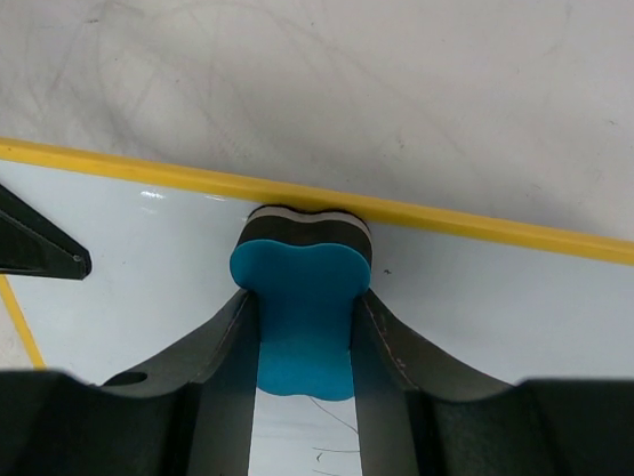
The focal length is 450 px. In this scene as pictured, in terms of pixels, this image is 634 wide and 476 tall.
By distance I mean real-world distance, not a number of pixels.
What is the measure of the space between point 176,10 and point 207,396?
308 mm

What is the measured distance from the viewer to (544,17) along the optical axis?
0.296 meters

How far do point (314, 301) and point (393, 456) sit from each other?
64 millimetres

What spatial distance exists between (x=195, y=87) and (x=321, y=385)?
0.230m

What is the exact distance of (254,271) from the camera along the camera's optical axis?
0.133m

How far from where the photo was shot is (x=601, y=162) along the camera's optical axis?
0.292 m

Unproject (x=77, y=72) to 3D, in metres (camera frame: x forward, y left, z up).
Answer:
(0.305, 0.167, 0.115)

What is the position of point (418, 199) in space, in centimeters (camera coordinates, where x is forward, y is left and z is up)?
(29.4, -6.7, 2.5)

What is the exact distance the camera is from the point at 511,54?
29.5 centimetres

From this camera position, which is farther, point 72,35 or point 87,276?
point 72,35

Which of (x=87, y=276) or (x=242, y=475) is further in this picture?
(x=87, y=276)

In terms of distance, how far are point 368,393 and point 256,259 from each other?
0.050 meters

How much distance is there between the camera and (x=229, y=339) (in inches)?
3.74

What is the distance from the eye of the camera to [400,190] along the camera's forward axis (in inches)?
11.60

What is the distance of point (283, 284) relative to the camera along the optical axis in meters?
0.134

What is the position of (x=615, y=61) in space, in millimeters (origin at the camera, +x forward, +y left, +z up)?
(293, -195, 116)

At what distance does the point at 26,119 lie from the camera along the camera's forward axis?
30.6 centimetres

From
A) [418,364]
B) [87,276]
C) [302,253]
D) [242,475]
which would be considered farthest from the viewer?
[87,276]

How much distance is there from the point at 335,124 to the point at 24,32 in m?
0.229

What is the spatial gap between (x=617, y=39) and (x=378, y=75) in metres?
0.157

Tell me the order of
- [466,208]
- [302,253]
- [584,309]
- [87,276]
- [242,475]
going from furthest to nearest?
1. [466,208]
2. [87,276]
3. [584,309]
4. [302,253]
5. [242,475]

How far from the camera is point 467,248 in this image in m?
0.141

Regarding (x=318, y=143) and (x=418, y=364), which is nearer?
(x=418, y=364)
